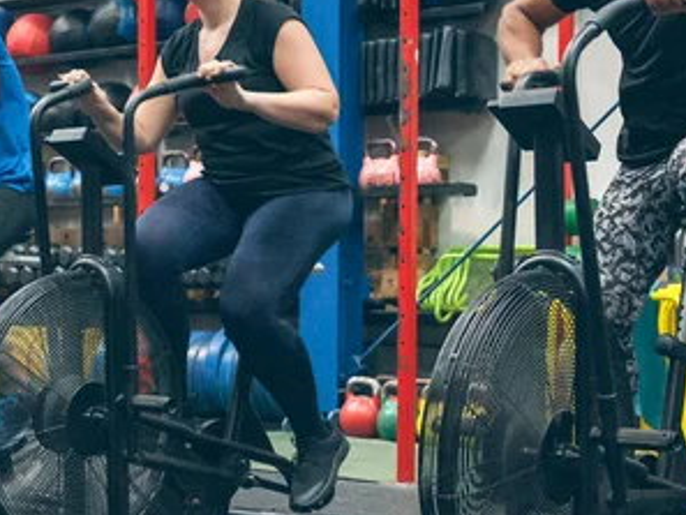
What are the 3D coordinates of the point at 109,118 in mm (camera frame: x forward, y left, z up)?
(3304, 512, 304)

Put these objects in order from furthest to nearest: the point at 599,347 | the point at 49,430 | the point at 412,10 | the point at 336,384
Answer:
the point at 336,384, the point at 412,10, the point at 49,430, the point at 599,347

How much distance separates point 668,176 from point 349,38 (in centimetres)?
424

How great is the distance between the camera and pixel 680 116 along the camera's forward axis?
9.13 feet

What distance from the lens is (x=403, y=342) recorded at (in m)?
4.83

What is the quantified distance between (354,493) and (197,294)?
3.11 metres

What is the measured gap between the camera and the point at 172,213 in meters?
3.32

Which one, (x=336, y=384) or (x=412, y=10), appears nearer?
(x=412, y=10)

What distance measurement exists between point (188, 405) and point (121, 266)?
388mm

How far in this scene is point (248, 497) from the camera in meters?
4.56

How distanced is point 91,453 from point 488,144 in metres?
4.47

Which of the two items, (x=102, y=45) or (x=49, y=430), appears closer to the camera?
(x=49, y=430)

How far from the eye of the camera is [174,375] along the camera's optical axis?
339cm

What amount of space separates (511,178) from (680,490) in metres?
0.61

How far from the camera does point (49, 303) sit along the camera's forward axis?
3090 mm

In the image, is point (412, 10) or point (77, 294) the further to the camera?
point (412, 10)

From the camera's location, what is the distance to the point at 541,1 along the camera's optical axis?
9.54 ft

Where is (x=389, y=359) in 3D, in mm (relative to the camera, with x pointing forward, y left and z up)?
(7425, -223, -493)

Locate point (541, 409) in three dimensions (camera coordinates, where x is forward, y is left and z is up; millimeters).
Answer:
(2379, -306, -235)

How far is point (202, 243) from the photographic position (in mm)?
3319

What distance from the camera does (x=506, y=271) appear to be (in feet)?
8.26

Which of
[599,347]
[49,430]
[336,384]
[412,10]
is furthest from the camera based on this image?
[336,384]

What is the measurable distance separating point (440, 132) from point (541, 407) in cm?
516
